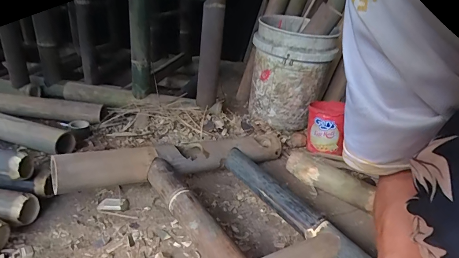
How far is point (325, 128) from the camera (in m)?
1.003
